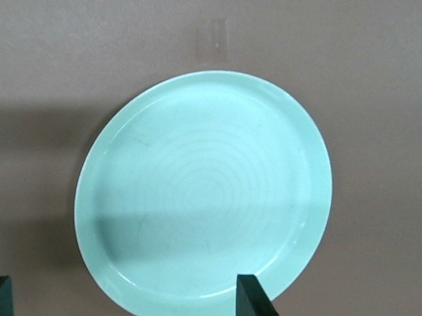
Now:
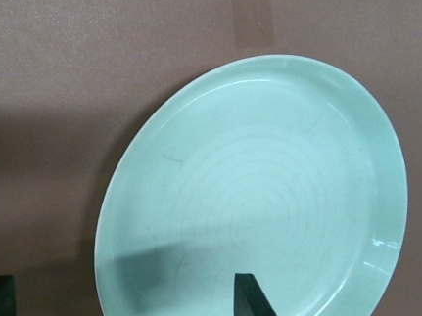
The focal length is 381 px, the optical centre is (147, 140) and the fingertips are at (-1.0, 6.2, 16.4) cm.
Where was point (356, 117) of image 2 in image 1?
[293, 123]
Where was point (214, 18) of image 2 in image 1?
[180, 39]
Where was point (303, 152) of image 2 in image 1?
[248, 146]
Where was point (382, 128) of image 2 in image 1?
[312, 134]
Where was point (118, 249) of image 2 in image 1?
[94, 208]
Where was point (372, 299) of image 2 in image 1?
[298, 268]
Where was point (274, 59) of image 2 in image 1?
[225, 74]
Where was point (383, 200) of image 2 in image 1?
[313, 190]
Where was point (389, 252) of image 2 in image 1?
[315, 233]
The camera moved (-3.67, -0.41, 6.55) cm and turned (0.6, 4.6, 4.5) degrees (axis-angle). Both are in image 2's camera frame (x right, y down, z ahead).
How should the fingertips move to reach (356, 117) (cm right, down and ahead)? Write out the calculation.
Same point in image 1: (293, 123)
Lens distortion: small
Corrected for the turn = (293, 123) rotated by (-0.6, -4.6, -4.5) degrees = (257, 117)
Shift in x = 257 - 356 = -99 px
Pixels from centre = 257 - 147 = 110 px
Depth = (focal length * move right - pixels from centre * move ahead) / shift = (381 * (-3.67) - 110 * 6.55) / (-99) = (-1398.27 - 720.5) / (-99) = -2118.77 / (-99) = 21.4 cm
Right of the camera: about 11.9 cm
Down from the camera: about -1.3 cm
Offset = (right, down, depth) - fingertips = (11.9, -1.3, 21.4) - (-1.0, 6.2, 16.4) = (12.9, -7.5, 5.0) cm
If I closed now, would that point be between the fingertips? no
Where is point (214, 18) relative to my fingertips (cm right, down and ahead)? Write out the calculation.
Same point in image 1: (180, 39)
Lens distortion: small
Corrected for the turn = (180, 39) rotated by (-0.6, -4.6, -4.5) degrees = (141, 42)
Shift in x = 141 - 214 = -73 px
Pixels from centre = 141 - 147 = -6 px
Depth = (focal length * move right - pixels from centre * move ahead) / shift = (381 * (-3.67) - (-6) * 6.55) / (-73) = (-1398.27 - (-39.3)) / (-73) = -1358.97 / (-73) = 18.6 cm
Right of the camera = (x - centre x) * depth / focal length = (214 - 147) * 18.6 / 381 = 3.3 cm
Down from the camera = (y - centre y) * depth / focal length = (18 - 140) * 18.6 / 381 = -6.0 cm
Offset = (right, down, depth) - fingertips = (3.3, -6.0, 18.6) - (-1.0, 6.2, 16.4) = (4.3, -12.2, 2.2) cm
If I closed now, would that point be between the fingertips? no
